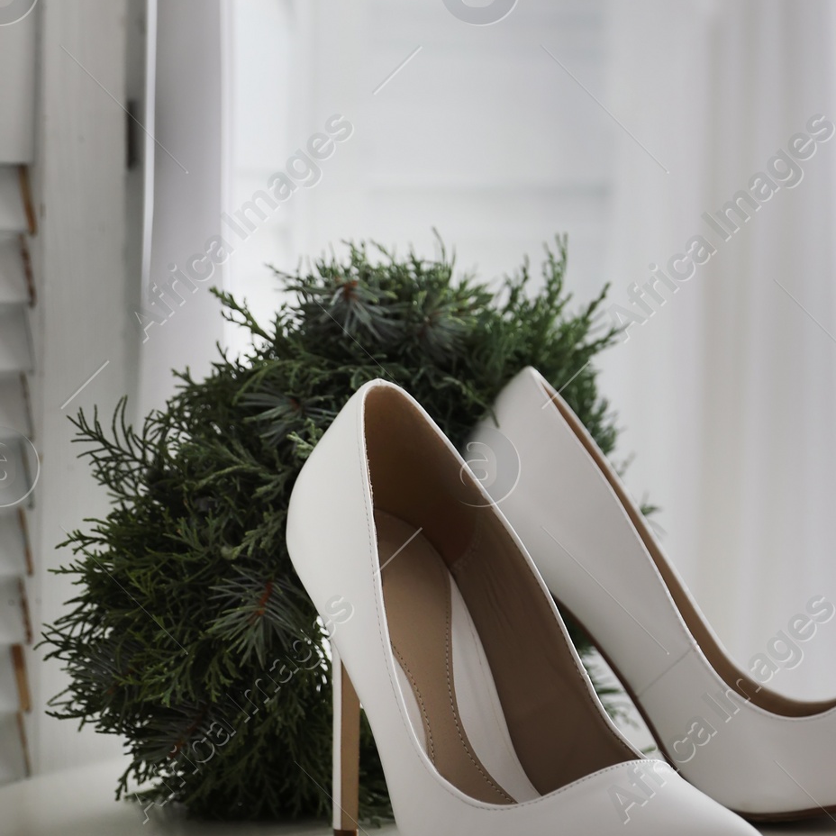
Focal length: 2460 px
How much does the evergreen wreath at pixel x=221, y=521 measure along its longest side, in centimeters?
26.0 centimeters
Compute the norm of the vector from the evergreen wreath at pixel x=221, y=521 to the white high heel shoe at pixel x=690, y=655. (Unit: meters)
0.180 meters
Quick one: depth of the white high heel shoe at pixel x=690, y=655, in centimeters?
91.6 centimeters
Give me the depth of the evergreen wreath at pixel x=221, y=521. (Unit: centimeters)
88.8 centimeters
